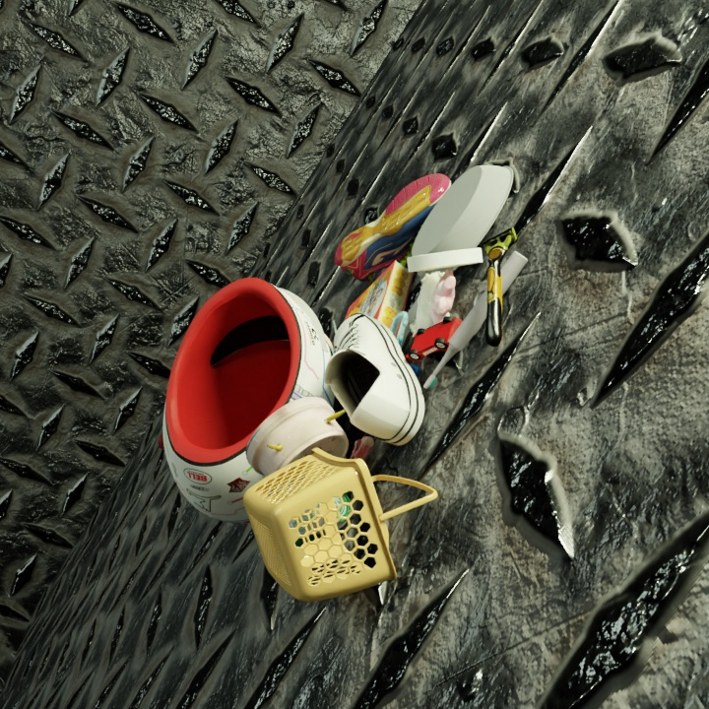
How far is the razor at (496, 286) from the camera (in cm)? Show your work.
Edge pixels: (511, 227), (492, 346)
True span across the line of sight ≈ 13.1 cm
Span in pixels = √((511 - 492)² + (346 - 227)²) = 121 px
Focal length ≈ 900 px
Distance from the camera = focal length · true span / span in pixels = 900 · 13.1 / 121 = 97.4 cm
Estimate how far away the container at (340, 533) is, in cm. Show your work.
Edge pixels: (243, 497), (438, 497)
True span across the line of sight ≈ 20.1 cm
Span in pixels = 438 - 243 = 195 px
Distance from the camera = focal length · true span / span in pixels = 900 · 20.1 / 195 = 92.8 cm
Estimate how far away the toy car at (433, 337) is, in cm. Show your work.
Edge pixels: (406, 345), (460, 324)
True span across the line of sight ≈ 6.9 cm
Span in pixels = √((460 - 406)² + (345 - 324)²) = 58 px
Distance from the camera = focal length · true span / span in pixels = 900 · 6.9 / 58 = 107.1 cm
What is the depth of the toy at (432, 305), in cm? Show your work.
Edge pixels: (452, 269), (412, 333)
True span across the line of sight ≈ 9.4 cm
Span in pixels = √((452 - 412)² + (333 - 269)²) = 75 px
Distance from the camera = focal length · true span / span in pixels = 900 · 9.4 / 75 = 112.8 cm
